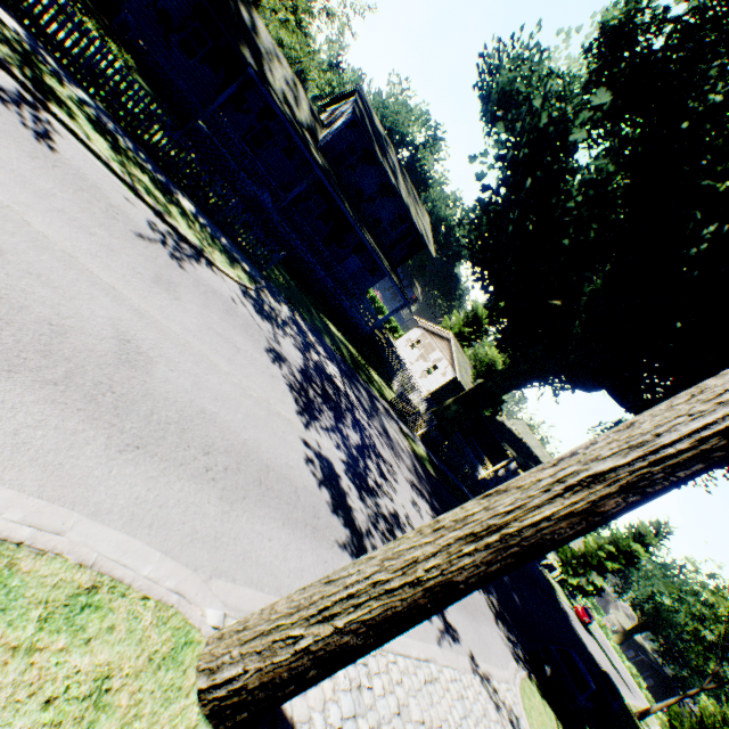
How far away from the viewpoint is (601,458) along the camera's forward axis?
3070mm

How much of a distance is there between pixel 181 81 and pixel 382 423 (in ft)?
68.8

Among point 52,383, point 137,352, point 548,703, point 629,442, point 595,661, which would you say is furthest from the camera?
point 595,661

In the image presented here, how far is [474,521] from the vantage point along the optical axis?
10.6ft

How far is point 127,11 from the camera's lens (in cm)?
1766

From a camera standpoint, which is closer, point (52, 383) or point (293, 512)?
point (52, 383)

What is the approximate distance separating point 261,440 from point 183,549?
3071mm

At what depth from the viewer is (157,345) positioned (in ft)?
21.2

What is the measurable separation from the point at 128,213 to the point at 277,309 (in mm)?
5917

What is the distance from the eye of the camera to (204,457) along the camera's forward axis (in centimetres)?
577

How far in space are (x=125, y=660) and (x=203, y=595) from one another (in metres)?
1.12

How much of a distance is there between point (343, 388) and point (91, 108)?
1151cm

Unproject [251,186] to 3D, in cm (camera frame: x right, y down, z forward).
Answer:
(-584, -919, 1878)

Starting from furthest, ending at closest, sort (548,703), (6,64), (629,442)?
(548,703) → (6,64) → (629,442)

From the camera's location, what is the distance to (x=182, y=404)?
608cm

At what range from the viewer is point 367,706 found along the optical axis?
5551mm

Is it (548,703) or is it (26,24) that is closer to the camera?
(26,24)

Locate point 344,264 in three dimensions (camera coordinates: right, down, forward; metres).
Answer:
(-1.53, -7.65, 27.97)

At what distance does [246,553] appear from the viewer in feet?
17.5

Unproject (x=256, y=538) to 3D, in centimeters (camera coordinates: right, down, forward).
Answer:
(-168, 272, 570)

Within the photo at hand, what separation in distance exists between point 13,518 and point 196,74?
2424 cm

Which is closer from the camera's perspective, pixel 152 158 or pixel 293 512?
pixel 293 512

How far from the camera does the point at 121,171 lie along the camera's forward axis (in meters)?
9.12
